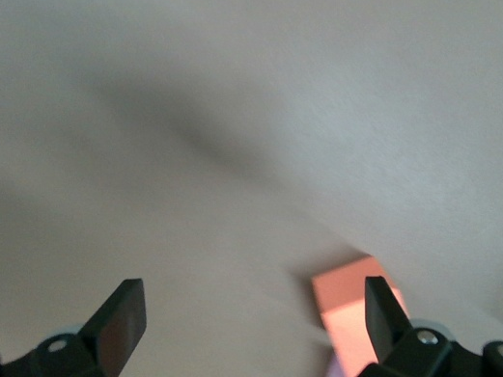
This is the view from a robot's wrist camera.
The salmon-pink block at (350,309) sits on which side of the fingers, left or right? -> right
Where does the salmon-pink block at (350,309) lie vertically with respect to the gripper's line of approach, according to the wrist camera, in centimetres? A rough figure will do. -> 7 centimetres down
How far must the jaws travel forward to reach the level of the salmon-pink block at (350,309), in centimetres? A rough figure will do. -> around 10 centimetres
